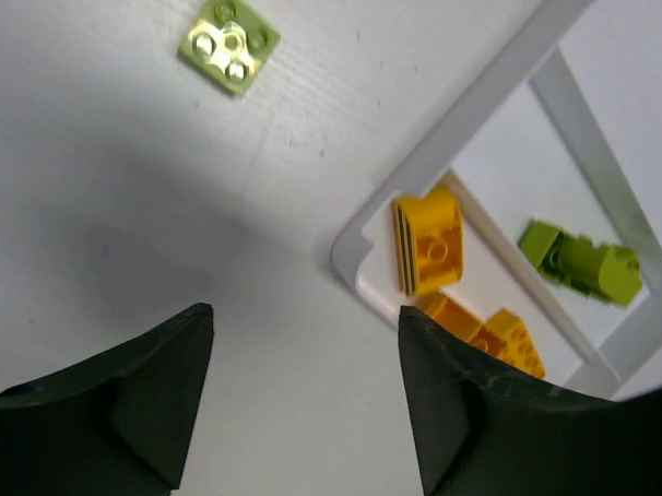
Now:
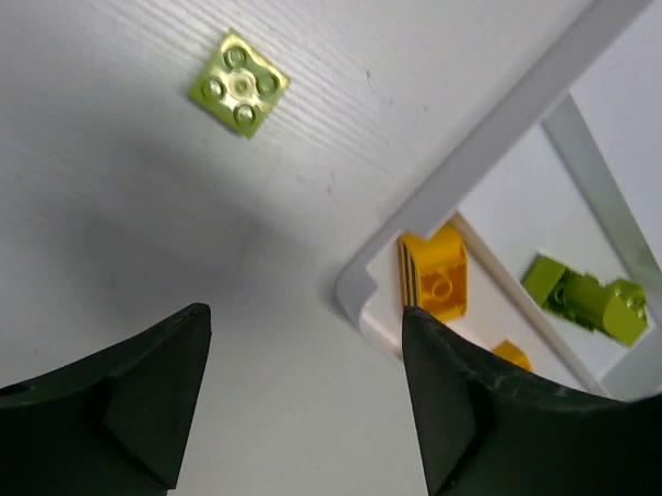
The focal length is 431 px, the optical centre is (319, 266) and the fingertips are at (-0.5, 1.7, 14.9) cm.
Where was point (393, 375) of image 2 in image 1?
[391, 343]
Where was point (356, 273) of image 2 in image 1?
[352, 237]
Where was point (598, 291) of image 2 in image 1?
[592, 252]
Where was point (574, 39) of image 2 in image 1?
out of view
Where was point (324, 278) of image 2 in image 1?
[320, 244]
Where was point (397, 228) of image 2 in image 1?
[391, 191]
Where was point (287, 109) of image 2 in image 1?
[278, 70]
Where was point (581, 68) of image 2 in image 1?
[569, 21]
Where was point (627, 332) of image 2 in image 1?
[623, 292]
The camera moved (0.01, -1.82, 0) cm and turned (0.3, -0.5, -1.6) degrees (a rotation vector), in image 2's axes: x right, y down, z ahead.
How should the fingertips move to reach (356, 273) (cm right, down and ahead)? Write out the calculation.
Same point in image 1: (352, 237)
Lens distortion: small
With the camera's turn undone = (352, 237) rotated by (-0.3, 0.5, 1.6) degrees = (357, 240)
Disparity in y = 240 − 273 = -33 px
Pixels from centre = 240 − 266 = -26 px
Depth = (focal length × move down − pixels from centre × move ahead) ÷ disparity = (431 × (-1.82) − (-26) × 0) ÷ (-33) = (-784.42 − 0) ÷ (-33) = -784.42 ÷ (-33) = 23.8 cm
Right of the camera = (x − centre x) × depth ÷ focal length = (356 − 319) × 23.8 ÷ 431 = 2.0 cm
Down from the camera = (y − centre y) × depth ÷ focal length = (273 − 266) × 23.8 ÷ 431 = 0.4 cm
From the fingertips = (right, down, depth) − fingertips = (2.0, 0.4, 23.8) − (-0.5, 1.7, 14.9) = (2.5, -1.3, 8.9) cm
Between the fingers? no
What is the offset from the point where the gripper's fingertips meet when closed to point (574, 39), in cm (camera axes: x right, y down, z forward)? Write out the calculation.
Same point in image 1: out of view, so can't triangulate
Depth ≈ 22.7 cm
Right of the camera ≈ 13.6 cm
Down from the camera ≈ -12.1 cm
From the fingertips = (right, down, depth) − fingertips = (13.6, -12.1, 22.7) − (-0.5, 1.7, 14.9) = (14.1, -13.8, 7.8) cm
Between the fingers? no
